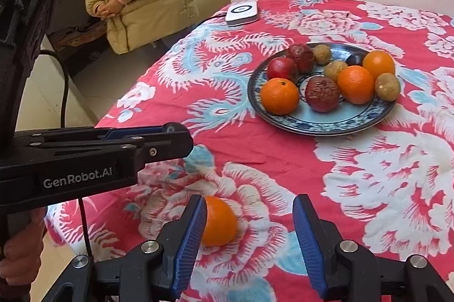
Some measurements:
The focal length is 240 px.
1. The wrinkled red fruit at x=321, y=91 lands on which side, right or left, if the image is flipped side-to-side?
Left
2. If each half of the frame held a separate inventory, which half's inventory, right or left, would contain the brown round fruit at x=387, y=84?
Right
